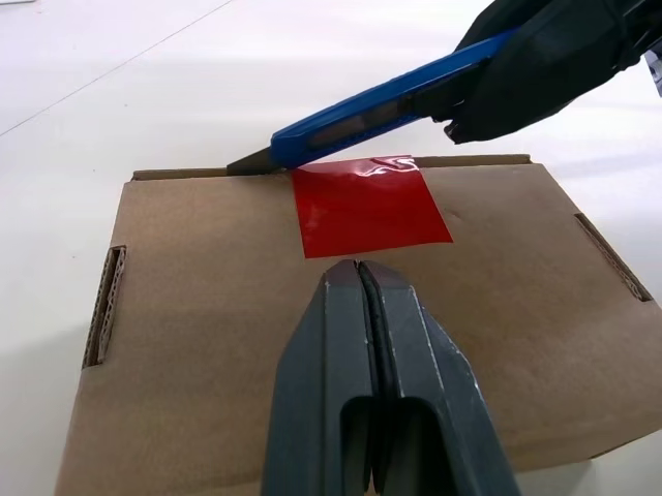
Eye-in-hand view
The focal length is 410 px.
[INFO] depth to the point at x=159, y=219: 121 millimeters
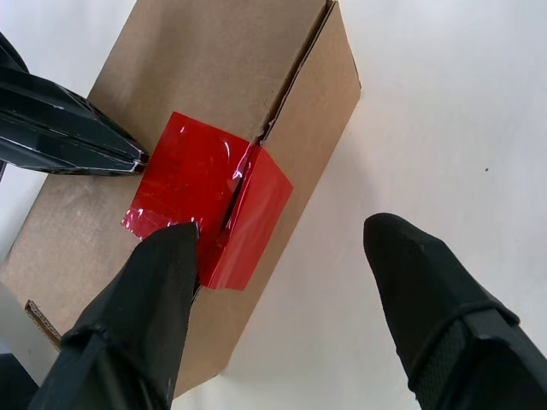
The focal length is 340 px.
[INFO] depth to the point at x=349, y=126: 167 millimeters
